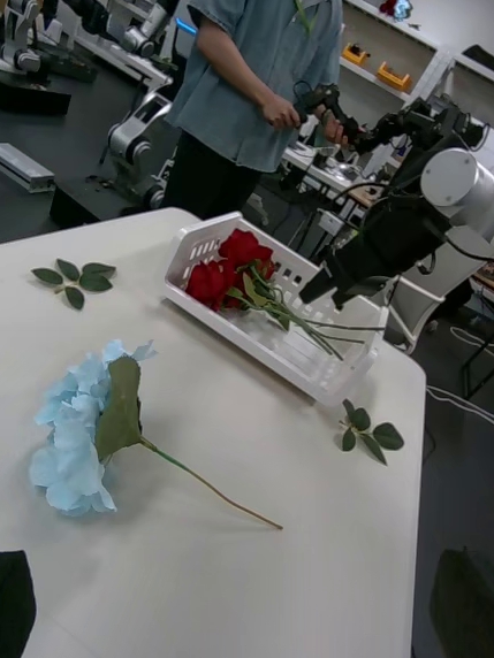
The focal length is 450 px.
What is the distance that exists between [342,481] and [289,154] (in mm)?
2473

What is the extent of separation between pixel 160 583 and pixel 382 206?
51.6 cm

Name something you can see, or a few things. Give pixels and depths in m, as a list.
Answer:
- red flowers (223, 274): 0.759 m

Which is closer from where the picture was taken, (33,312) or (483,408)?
(33,312)

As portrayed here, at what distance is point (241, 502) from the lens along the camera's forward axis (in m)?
0.50

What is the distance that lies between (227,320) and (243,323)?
3.2cm

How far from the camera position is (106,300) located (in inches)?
27.14

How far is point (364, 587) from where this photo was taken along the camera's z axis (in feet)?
1.60

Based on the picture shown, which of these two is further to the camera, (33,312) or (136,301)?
(136,301)

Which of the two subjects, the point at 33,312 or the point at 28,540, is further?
the point at 33,312

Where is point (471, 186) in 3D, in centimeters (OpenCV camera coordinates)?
(25.6, -16.2, 52.2)

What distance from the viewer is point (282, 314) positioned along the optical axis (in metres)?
0.81

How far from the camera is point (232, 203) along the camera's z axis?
1582 mm

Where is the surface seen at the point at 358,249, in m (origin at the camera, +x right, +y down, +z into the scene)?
(0.153, -0.110, 0.626)

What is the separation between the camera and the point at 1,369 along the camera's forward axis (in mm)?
494

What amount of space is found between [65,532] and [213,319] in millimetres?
400

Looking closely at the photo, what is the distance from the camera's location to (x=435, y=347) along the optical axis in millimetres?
3351

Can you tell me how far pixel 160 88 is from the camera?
2.19 meters
